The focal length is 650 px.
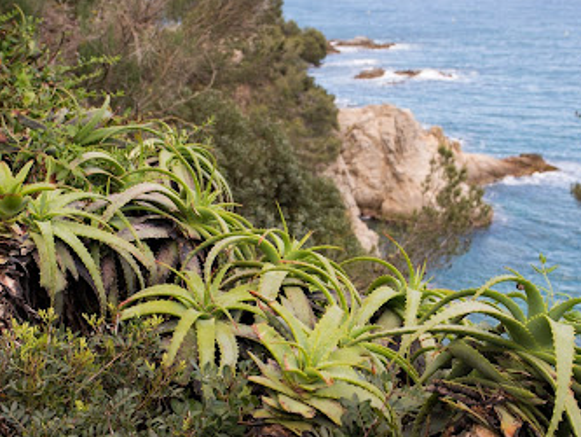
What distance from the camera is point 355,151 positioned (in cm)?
2195

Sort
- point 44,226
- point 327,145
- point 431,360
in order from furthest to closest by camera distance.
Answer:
1. point 327,145
2. point 44,226
3. point 431,360

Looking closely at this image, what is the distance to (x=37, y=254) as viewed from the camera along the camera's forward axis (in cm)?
212

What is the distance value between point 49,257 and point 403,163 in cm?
2049

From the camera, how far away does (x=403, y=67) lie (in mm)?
51427

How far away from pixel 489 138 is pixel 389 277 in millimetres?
32671

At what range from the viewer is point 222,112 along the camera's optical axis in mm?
9068

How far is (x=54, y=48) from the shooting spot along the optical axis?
5.55 m

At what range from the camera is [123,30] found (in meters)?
8.78

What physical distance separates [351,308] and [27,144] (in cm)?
163

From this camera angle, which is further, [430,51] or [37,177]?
[430,51]

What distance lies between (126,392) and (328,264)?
0.87 meters

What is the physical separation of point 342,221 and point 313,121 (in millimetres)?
12968

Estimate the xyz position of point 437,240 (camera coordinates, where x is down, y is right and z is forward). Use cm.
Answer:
(33, 214, 945)

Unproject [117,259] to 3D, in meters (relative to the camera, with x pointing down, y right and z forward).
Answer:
(0.15, -0.62, 2.35)

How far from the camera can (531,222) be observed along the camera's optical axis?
2240cm

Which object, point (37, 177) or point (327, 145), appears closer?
point (37, 177)

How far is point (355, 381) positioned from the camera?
1.53m

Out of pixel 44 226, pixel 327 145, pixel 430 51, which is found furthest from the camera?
pixel 430 51

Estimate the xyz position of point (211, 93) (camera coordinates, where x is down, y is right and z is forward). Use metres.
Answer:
(-1.81, -1.14, 9.77)

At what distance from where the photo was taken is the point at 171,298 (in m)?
2.18

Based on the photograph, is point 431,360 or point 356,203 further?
point 356,203

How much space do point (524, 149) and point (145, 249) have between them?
102 feet
